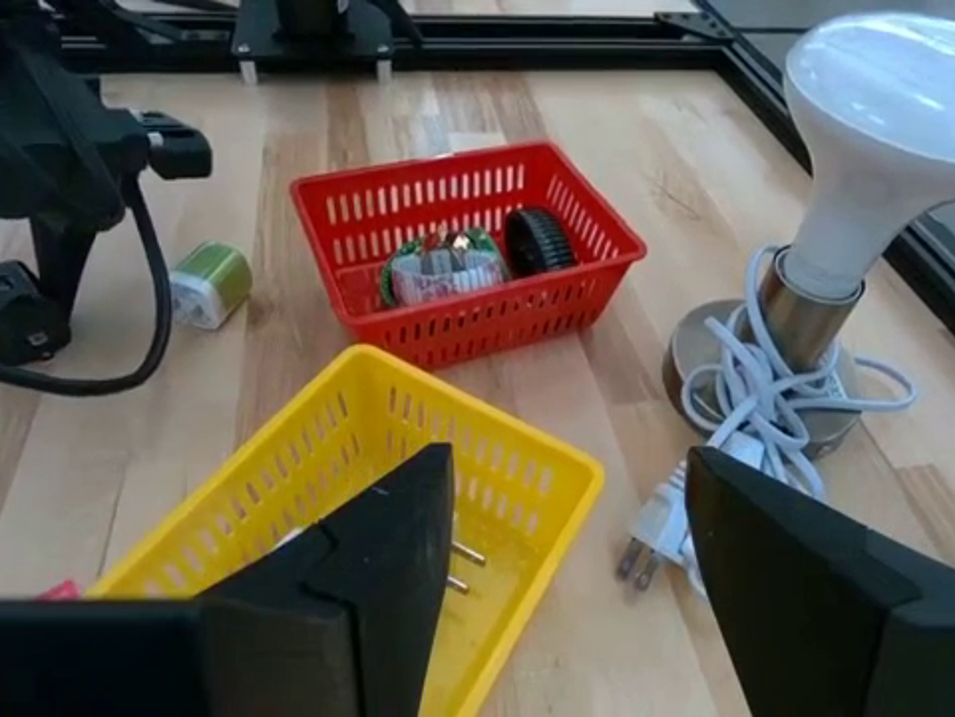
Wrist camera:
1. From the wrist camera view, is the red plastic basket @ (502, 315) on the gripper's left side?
yes
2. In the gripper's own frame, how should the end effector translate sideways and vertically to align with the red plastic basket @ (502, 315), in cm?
1.5cm left, 3.2cm down
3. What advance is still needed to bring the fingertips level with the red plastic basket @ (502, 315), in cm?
about 20.4cm
